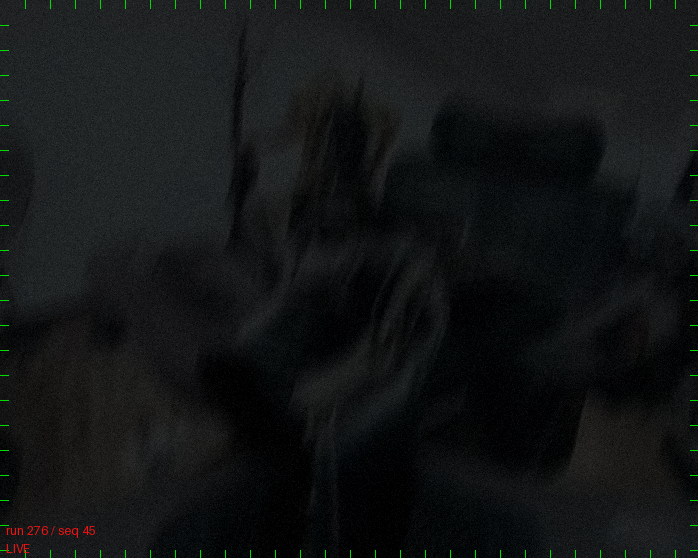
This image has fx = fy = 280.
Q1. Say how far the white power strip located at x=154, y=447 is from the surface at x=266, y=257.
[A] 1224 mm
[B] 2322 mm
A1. [A]

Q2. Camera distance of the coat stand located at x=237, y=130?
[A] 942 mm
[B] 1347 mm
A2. [B]

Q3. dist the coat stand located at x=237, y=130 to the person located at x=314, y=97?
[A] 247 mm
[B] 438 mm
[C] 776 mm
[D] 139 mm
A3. [B]

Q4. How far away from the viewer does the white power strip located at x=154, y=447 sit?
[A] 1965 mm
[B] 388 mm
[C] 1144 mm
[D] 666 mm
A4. [D]

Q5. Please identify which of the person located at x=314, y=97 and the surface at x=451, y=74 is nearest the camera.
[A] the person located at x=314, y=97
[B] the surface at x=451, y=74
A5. [A]

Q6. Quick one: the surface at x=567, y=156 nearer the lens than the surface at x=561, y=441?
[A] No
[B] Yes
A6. [A]

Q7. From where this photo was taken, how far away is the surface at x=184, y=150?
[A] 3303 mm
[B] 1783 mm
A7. [B]

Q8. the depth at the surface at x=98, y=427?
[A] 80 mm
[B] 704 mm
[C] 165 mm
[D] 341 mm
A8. [B]

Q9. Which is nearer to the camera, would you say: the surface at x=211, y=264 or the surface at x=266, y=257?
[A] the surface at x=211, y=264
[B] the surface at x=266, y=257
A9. [A]

